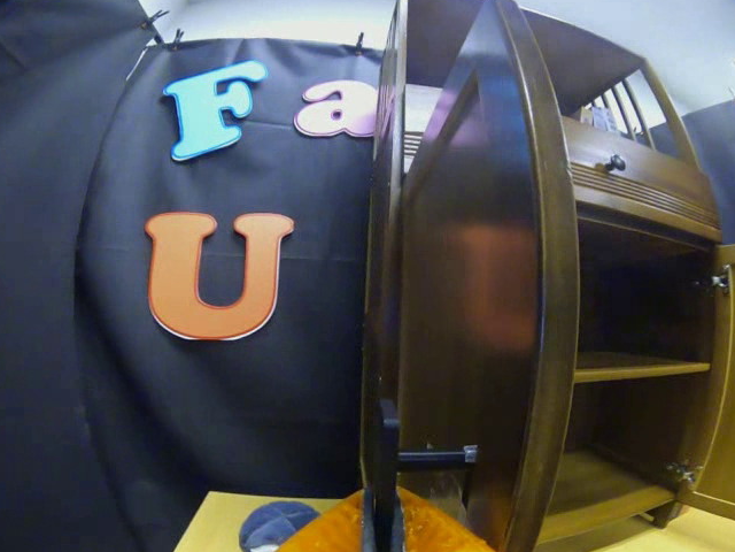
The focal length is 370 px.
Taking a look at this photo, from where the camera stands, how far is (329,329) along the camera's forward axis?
70.3 centimetres

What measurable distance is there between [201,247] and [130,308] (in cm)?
20.0

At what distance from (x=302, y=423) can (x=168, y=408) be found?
278 mm

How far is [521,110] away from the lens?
5.75 inches

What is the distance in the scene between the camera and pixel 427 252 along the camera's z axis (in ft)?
0.930

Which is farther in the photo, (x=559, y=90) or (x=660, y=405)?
(x=559, y=90)

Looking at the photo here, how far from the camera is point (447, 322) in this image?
8.99 inches

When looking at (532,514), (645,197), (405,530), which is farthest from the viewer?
(645,197)

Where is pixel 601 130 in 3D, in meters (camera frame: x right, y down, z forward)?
(0.313, -0.245, 0.399)

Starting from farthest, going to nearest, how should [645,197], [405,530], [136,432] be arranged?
[136,432] > [645,197] > [405,530]

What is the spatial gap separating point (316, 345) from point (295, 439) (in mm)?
221

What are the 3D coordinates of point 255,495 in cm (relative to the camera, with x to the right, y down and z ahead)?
(-24.4, 50.2, 60.9)

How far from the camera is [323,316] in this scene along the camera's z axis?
70.5 centimetres

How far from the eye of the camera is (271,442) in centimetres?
64.0

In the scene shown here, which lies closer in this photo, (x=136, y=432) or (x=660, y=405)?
(x=660, y=405)

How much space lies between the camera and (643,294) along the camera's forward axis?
1.864ft

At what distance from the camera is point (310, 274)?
2.354 feet

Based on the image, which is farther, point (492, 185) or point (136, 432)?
point (136, 432)

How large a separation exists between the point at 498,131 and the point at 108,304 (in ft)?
2.420

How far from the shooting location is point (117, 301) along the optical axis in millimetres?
610

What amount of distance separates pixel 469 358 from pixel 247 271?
584 millimetres

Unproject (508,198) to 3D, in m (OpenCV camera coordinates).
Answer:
(0.064, -0.043, 0.160)

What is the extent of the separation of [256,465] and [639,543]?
0.752m
